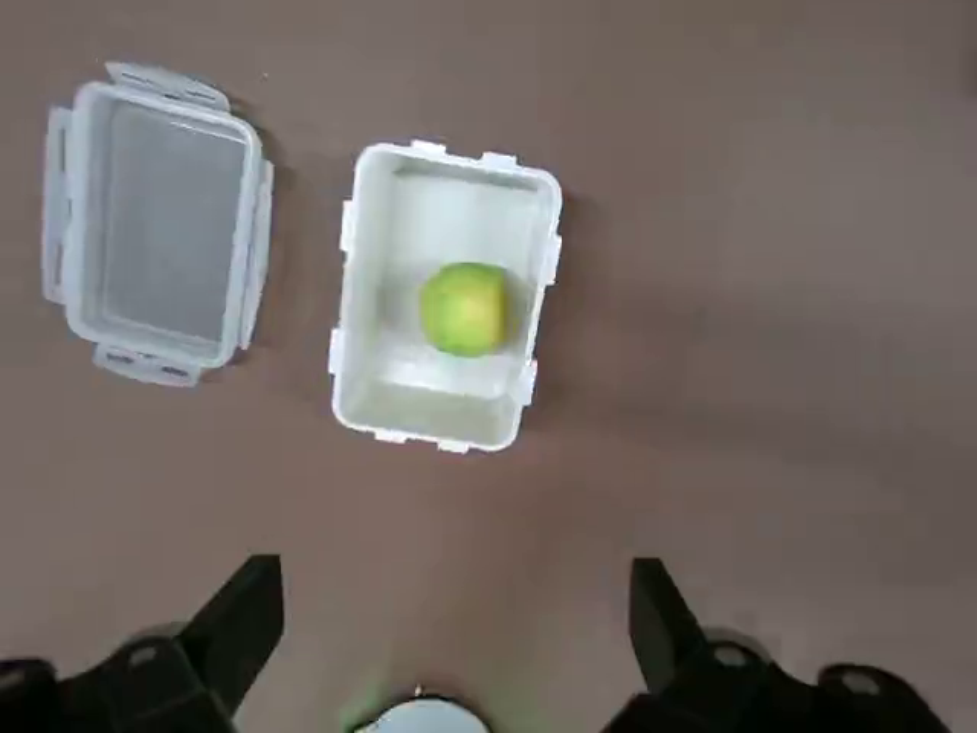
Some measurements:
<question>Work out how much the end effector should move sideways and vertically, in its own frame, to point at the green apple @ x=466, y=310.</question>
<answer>Left 1.8cm / up 6.1cm.</answer>
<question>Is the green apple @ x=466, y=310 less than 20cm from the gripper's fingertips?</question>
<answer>No.</answer>
